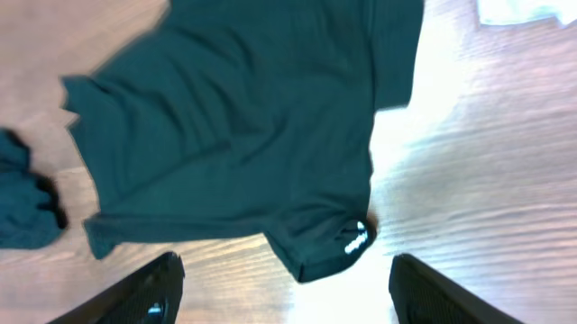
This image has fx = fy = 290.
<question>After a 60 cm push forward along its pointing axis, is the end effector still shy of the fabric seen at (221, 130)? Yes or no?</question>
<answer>no</answer>
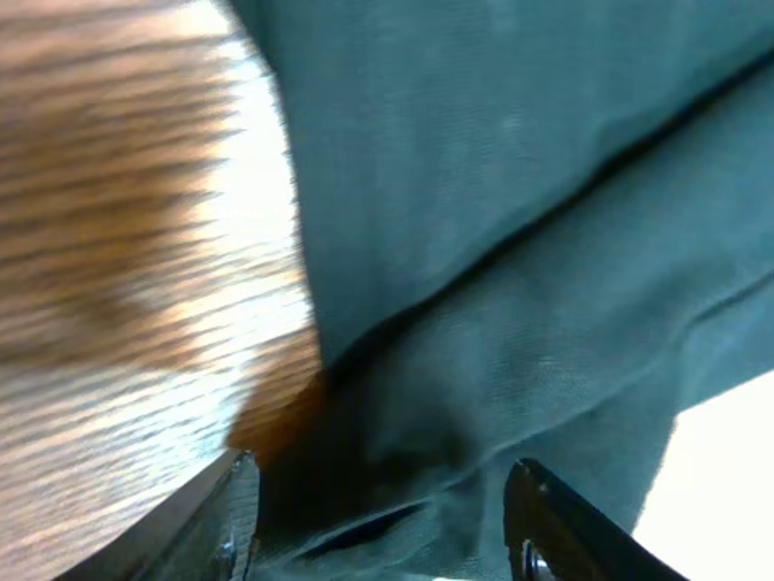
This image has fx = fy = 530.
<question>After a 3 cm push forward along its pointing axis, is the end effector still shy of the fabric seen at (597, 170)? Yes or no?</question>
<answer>yes</answer>
